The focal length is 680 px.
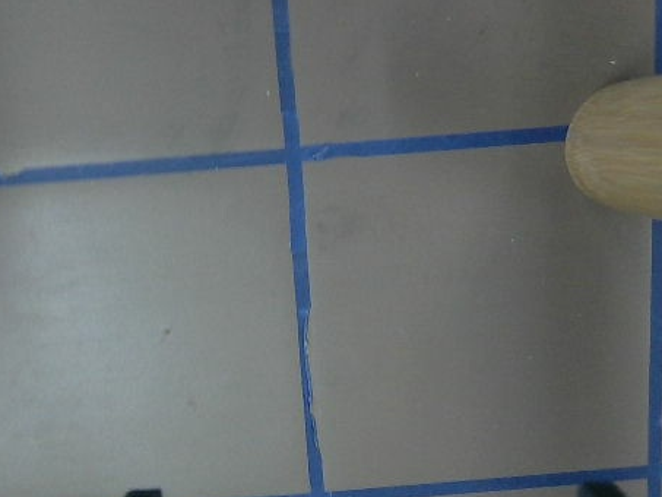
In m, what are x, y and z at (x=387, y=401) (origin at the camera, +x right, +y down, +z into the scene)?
(0.039, 0.105, 0.467)

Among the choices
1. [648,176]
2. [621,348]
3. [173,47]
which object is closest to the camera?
[648,176]

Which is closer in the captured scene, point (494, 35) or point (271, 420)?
point (494, 35)

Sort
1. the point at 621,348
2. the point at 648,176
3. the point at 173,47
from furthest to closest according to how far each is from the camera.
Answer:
the point at 621,348
the point at 173,47
the point at 648,176

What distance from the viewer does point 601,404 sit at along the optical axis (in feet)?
1.546

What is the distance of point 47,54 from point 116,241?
0.406 ft

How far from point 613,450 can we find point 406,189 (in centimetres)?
23.5

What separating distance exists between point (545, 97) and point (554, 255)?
102 mm

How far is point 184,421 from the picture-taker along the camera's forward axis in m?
0.465

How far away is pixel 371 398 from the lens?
46.6cm

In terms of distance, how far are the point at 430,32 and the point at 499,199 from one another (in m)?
0.114

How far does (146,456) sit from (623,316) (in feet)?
1.113

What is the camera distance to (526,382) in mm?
467

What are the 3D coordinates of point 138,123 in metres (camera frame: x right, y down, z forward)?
(-0.122, -0.079, 0.429)

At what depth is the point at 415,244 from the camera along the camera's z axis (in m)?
0.448

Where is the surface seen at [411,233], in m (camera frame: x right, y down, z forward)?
(0.053, -0.010, 0.447)

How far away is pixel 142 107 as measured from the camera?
1.403 ft

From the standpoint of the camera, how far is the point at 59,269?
0.444 metres

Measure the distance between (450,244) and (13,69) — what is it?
29.9 centimetres

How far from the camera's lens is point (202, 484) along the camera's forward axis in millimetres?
473

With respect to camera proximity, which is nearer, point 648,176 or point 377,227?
point 648,176

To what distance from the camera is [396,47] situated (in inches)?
16.77

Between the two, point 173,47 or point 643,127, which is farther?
point 173,47
